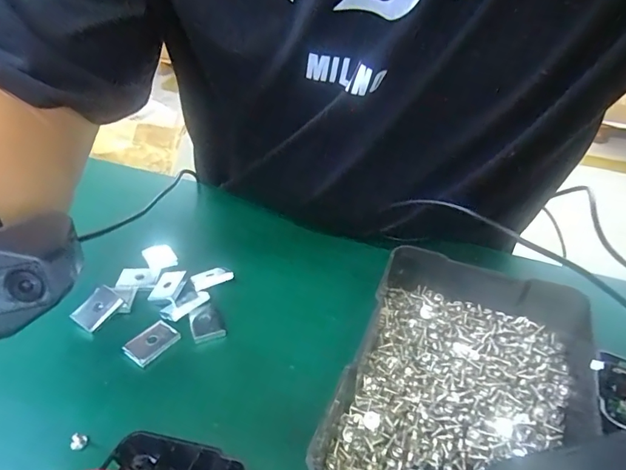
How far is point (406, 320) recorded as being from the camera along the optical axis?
26.6 centimetres

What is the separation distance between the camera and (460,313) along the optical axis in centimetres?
27.3

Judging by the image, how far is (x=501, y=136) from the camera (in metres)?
0.235

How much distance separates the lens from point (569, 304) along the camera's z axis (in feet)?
0.839

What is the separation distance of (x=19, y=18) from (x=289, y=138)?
0.155 m

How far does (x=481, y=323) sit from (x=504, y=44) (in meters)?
0.158

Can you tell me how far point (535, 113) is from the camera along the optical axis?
8.64 inches

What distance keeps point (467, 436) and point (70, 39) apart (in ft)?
0.949

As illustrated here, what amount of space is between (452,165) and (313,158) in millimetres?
91

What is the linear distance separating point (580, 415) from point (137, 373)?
244 mm

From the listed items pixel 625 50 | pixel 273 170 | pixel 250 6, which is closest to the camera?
pixel 625 50

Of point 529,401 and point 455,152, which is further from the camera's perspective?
point 455,152

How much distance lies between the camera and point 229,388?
0.816 feet

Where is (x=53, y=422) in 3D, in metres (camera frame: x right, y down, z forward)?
(-0.136, 0.098, 0.227)

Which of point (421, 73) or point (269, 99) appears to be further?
point (269, 99)

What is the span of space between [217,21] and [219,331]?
0.592 ft

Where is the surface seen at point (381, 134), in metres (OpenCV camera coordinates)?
(0.041, -0.060, 0.257)

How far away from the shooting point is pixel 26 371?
23.4 centimetres

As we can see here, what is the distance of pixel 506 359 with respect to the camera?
24.1cm

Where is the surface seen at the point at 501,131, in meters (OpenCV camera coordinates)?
(0.101, -0.056, 0.233)

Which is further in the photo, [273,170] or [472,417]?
[273,170]

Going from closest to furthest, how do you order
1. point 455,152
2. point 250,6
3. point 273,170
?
point 250,6 < point 455,152 < point 273,170

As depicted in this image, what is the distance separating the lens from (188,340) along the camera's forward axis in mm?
271
